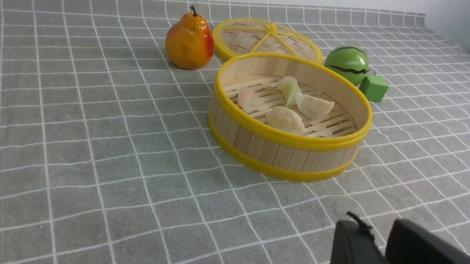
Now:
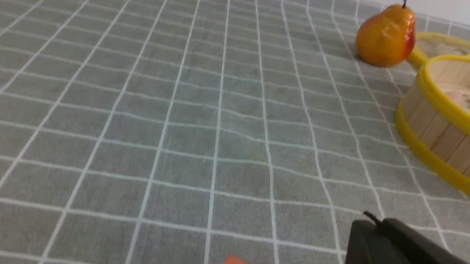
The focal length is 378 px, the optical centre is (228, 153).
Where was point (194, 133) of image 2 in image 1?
[26, 200]
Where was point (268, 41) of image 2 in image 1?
[85, 69]
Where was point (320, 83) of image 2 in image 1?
[140, 103]
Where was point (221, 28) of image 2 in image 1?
[32, 67]
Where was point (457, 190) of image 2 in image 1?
[258, 173]
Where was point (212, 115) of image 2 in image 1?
[40, 175]
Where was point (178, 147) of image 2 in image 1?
[13, 221]
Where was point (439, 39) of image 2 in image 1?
[239, 28]
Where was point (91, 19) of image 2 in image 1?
out of view
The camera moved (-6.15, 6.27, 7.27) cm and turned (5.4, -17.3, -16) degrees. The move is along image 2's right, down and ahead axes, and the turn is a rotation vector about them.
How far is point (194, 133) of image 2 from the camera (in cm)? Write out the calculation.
In image 1: (26, 200)
Lens distortion: small
Corrected for the turn = (26, 200) rotated by (-5.4, 17.3, 16) degrees = (144, 192)
Parallax in y = 192 - 133 = 59 px
Pixels from centre = 192 - 153 = 39 px
Depth = (focal length × move down - pixels from centre × move ahead) / parallax = (378 × 6.27 - 39 × 7.27) / 59 = (2370.06 - 283.53) / 59 = 2086.53 / 59 = 35.4 cm
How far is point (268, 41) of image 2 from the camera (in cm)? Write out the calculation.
In image 1: (85, 69)
Lens distortion: small
Corrected for the turn = (85, 69) rotated by (-5.4, 17.3, 16) degrees = (227, 91)
Parallax in y = 91 - 41 = 50 px
Pixels from centre = 91 - 153 = -62 px
Depth = (focal length × move down - pixels from centre × move ahead) / parallax = (378 × 6.27 - (-62) × 7.27) / 50 = (2370.06 - (-450.74)) / 50 = 2820.8 / 50 = 56.4 cm
